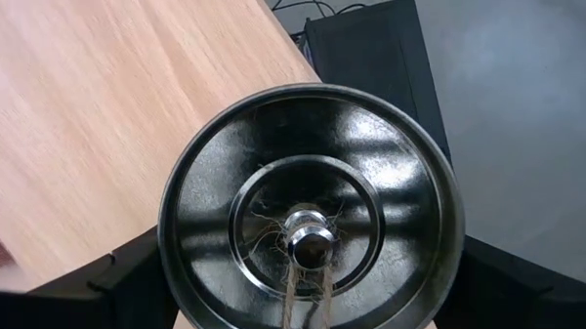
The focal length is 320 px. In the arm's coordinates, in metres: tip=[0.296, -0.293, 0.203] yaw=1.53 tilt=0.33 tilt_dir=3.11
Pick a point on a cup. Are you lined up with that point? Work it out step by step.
Cup: at (310, 220)
Where the gripper would land: (302, 228)
Error right in the picture ≈ -0.001 m
Error up in the picture ≈ 0.009 m
Picture right, in the arm's axes = (cos(yaw), sin(yaw)) = (cos(1.53), sin(1.53)) = (0.041, 0.999)
Picture up, in the arm's axes = (-sin(yaw), cos(yaw)) = (-0.999, 0.041)
Move = error right × picture right + error up × picture up = -0.001 × (0.041, 0.999) + 0.009 × (-0.999, 0.041) = (-0.009, -0.001) m
Target = tip + move = (0.296, -0.293) + (-0.009, -0.001) = (0.287, -0.294) m
Length of the move = √((-0.009)² + (-0.001)²) = 0.009 m
Lined up (within 0.02 m)? 0.009 < 0.02, so yes
